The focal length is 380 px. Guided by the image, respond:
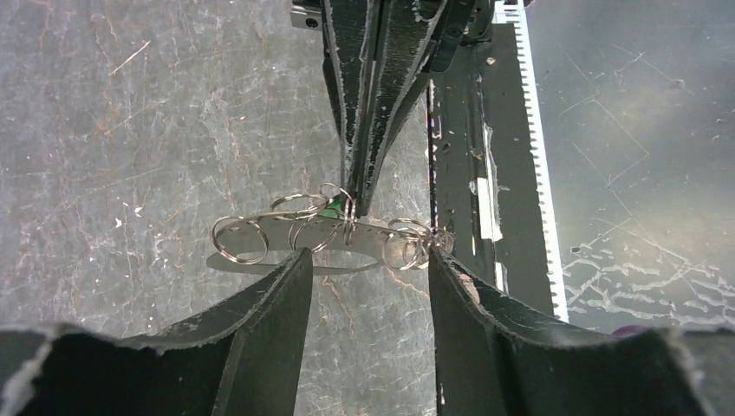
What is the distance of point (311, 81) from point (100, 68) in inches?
11.14

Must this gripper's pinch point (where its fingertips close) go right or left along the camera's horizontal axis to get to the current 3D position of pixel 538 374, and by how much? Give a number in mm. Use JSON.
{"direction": "right", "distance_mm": 25}

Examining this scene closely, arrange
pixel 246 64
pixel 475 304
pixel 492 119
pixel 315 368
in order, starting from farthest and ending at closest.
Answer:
pixel 246 64 > pixel 492 119 > pixel 315 368 > pixel 475 304

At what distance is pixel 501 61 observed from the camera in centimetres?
46.3

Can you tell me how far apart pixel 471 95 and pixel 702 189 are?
270 millimetres

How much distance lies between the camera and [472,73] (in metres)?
0.460

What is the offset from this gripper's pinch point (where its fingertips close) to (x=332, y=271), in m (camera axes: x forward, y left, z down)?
(0.242, 0.041, 0.046)

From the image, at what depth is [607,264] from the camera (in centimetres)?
38.0

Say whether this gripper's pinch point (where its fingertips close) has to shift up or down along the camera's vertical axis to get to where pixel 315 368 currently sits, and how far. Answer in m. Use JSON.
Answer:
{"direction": "down", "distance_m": 0.136}

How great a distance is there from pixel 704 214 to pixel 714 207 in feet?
0.048

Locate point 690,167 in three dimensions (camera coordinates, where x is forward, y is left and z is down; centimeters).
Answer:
(41.0, -35.1, -4.6)

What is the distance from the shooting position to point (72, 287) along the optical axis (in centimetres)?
39.6

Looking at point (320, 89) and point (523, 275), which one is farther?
point (320, 89)

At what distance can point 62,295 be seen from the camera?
0.393 m

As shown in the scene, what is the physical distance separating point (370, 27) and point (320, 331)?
0.312 metres

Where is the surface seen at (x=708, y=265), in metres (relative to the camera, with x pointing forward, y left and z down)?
(0.376, -0.340, 0.057)

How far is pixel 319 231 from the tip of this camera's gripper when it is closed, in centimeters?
2.7

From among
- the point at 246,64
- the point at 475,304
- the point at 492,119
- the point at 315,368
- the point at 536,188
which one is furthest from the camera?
the point at 246,64

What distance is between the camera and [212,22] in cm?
50.5

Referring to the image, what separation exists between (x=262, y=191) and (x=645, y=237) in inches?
16.32

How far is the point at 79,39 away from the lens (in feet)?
1.653

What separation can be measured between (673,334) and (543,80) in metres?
0.487

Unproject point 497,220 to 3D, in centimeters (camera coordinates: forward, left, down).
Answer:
(39.8, -13.1, 1.2)

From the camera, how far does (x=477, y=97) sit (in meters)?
0.450

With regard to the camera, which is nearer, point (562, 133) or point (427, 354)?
point (427, 354)

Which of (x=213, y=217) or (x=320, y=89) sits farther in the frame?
(x=320, y=89)

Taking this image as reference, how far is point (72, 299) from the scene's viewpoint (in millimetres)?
392
